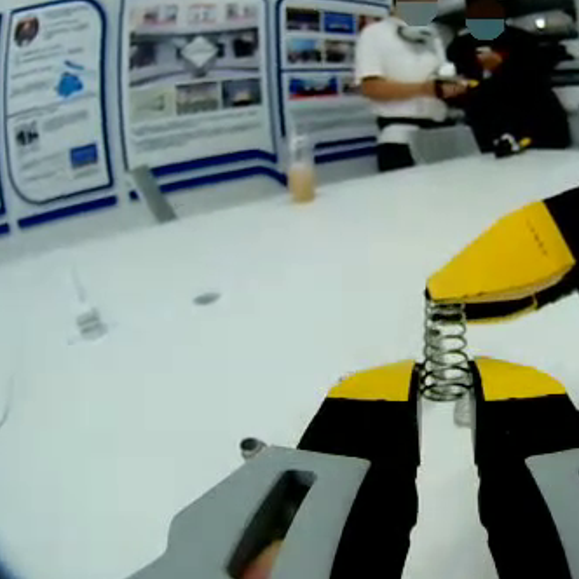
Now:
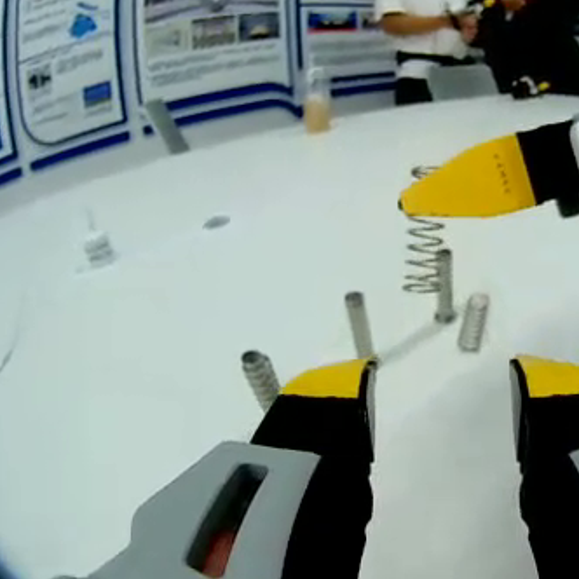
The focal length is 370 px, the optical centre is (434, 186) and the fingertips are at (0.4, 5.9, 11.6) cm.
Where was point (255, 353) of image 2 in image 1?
[253, 440]
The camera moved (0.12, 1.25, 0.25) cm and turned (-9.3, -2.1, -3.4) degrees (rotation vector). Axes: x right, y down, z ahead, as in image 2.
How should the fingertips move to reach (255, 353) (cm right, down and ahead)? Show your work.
Same point in image 1: (253, 440)
Lens distortion: too large to triangulate
Depth ≈ 15.5 cm
Right of the camera ≈ -8.9 cm
Down from the camera ≈ 8.3 cm
From the fingertips = (right, down, depth) - fingertips = (-8.9, 8.3, 15.5) - (0.4, 5.9, 11.6) = (-9.3, 2.4, 3.9) cm
Is that point where the fingertips would close? no
